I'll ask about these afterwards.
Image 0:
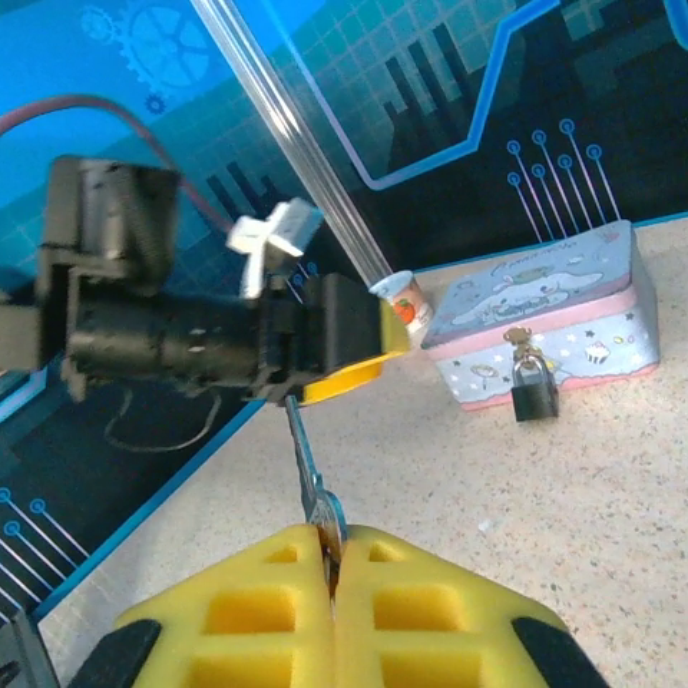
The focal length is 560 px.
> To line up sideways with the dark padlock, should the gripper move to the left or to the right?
right
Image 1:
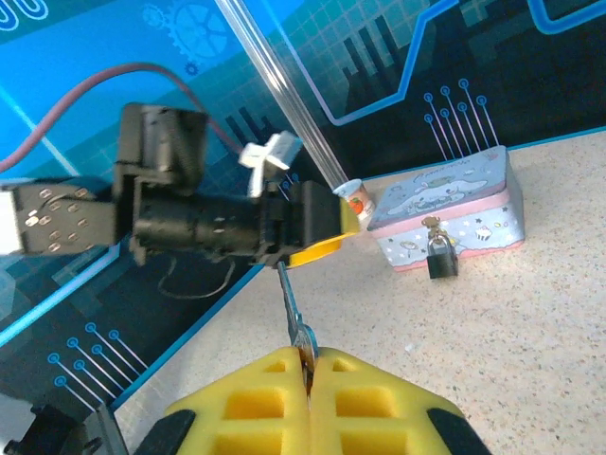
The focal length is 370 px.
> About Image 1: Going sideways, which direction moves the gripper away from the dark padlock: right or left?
left
